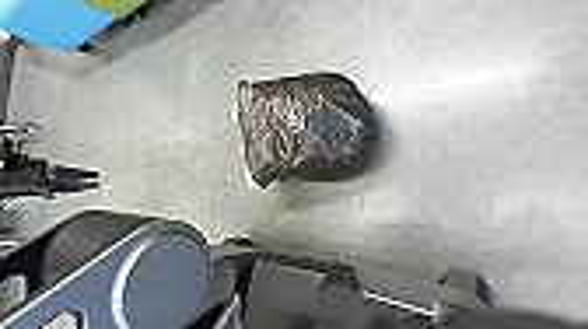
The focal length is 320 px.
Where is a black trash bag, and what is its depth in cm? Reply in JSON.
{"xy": [320, 131], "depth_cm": 67.9}
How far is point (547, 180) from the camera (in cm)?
58.9
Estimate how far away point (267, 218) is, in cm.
93.5
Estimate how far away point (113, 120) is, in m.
1.60
